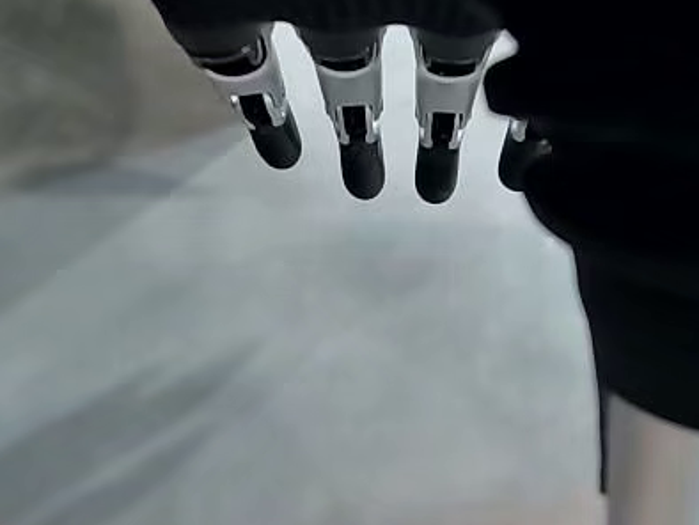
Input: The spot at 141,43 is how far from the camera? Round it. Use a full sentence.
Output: The distance between the camera and the spot at 141,43 comes out to 18 cm.
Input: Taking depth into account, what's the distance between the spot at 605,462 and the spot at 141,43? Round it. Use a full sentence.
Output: The distance separating the spot at 605,462 and the spot at 141,43 is roughly 17 cm.
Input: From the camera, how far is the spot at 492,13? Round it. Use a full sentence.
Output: The distance between the camera and the spot at 492,13 comes out to 6 cm.
